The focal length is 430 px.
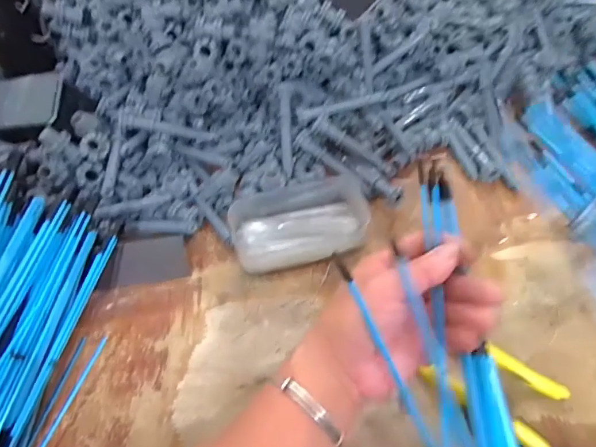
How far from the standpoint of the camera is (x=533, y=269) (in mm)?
368

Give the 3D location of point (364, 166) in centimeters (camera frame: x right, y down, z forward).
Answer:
(6.8, -5.9, 44.0)

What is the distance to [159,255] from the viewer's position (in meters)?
0.377

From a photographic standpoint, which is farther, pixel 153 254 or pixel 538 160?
pixel 538 160

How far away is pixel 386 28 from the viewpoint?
470 millimetres

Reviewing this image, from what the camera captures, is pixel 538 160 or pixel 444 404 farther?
pixel 538 160

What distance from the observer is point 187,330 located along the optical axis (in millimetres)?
349

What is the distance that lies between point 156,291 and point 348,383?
198 mm

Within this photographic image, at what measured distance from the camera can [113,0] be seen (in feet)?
1.523

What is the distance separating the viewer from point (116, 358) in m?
0.336

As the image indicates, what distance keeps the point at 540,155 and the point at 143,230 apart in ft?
1.325

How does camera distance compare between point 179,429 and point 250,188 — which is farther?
point 250,188

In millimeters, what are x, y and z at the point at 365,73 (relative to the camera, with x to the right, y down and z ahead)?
(72, -159, 452)

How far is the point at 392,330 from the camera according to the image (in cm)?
24.5

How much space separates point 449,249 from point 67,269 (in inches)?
10.84

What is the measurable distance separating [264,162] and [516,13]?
0.398 m

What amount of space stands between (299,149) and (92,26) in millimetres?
277

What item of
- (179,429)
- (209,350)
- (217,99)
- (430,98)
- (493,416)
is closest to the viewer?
(493,416)

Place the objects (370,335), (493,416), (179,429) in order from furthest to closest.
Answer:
(179,429) → (493,416) → (370,335)

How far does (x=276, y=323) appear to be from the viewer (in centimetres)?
35.2

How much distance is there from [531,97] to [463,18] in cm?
13.2

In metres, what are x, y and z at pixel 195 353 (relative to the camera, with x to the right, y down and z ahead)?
(-0.081, 0.102, 0.337)

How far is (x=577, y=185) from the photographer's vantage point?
1.374 ft
